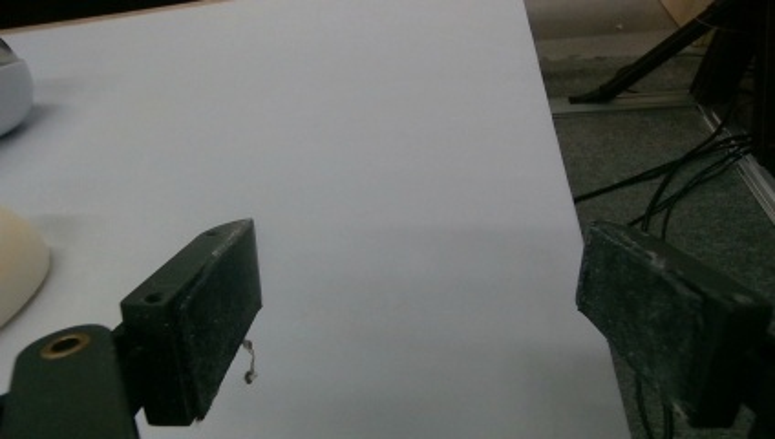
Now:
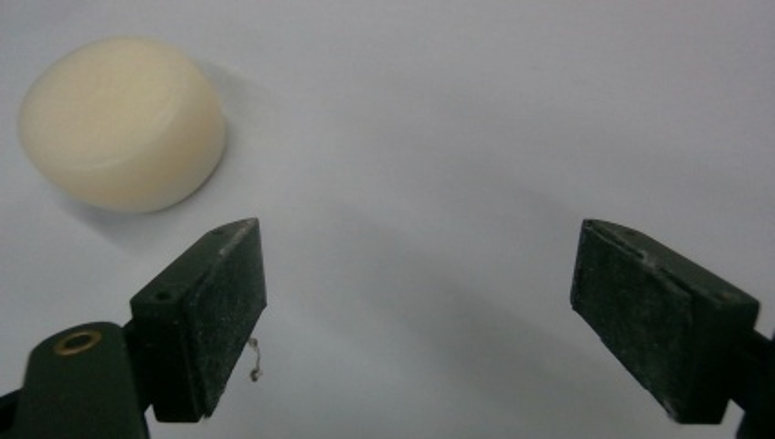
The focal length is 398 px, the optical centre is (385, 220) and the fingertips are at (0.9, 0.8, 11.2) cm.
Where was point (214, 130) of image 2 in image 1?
[40, 260]
